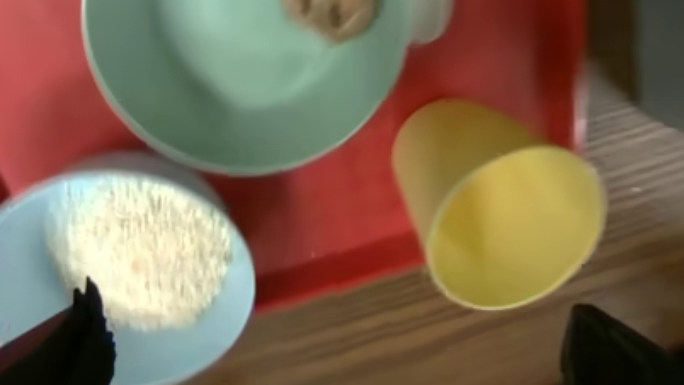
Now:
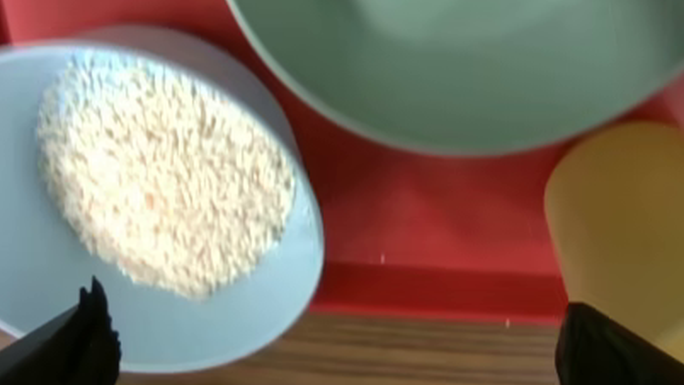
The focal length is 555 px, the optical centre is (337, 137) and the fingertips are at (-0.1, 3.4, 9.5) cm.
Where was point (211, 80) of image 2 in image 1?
[149, 175]
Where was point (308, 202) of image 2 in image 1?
[236, 233]
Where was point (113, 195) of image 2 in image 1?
[110, 272]
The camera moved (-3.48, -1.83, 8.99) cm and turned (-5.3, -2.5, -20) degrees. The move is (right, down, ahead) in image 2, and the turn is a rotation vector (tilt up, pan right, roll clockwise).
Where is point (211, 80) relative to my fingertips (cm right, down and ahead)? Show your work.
Same point in image 1: (149, 175)
Lens distortion: small, but the point shifts too little to triangulate reliably
Estimated depth ≈ 13.3 cm
Right of the camera = (x - centre x) · depth / focal length = (211 - 337) · 13.3 / 555 = -3.0 cm
Down from the camera = (y - centre y) · depth / focal length = (80 - 137) · 13.3 / 555 = -1.4 cm
Offset = (right, down, depth) - fingertips = (-3.0, -1.4, 13.3) - (-0.1, 3.4, 9.5) = (-2.9, -4.8, 3.8) cm
Between the fingers? no
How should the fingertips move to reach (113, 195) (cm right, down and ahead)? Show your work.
Same point in image 1: (110, 272)
Lens distortion: small
Corrected for the turn = (110, 272) rotated by (5.3, 2.5, 20) degrees = (117, 139)
Disparity in y = 139 - 195 = -56 px
Pixels from centre = 139 - 137 = 2 px
Depth = (focal length · move down - pixels from centre · move ahead) / disparity = (555 · (-1.83) - 2 · 8.99) / (-56) = (-1015.65 - 17.98) / (-56) = -1033.63 / (-56) = 18.5 cm
Right of the camera = (x - centre x) · depth / focal length = (113 - 337) · 18.5 / 555 = -7.5 cm
Down from the camera = (y - centre y) · depth / focal length = (195 - 137) · 18.5 / 555 = 1.9 cm
Offset = (right, down, depth) - fingertips = (-7.5, 1.9, 18.5) - (-0.1, 3.4, 9.5) = (-7.4, -1.5, 9.0) cm
Between the fingers? no
